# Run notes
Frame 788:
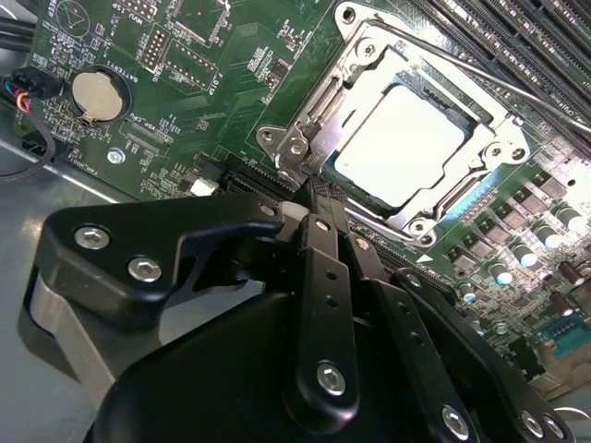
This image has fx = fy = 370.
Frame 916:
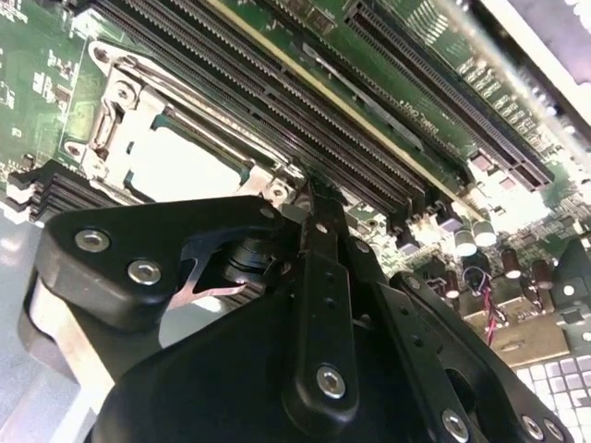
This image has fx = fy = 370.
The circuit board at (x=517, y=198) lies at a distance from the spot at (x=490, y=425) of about 9.3 cm.
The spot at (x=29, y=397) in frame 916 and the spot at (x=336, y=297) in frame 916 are 16.5 cm apart.
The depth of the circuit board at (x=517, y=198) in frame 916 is 14.2 cm.
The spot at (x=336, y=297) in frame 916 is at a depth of 8.4 cm.
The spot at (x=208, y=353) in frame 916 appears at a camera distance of 6.5 cm.
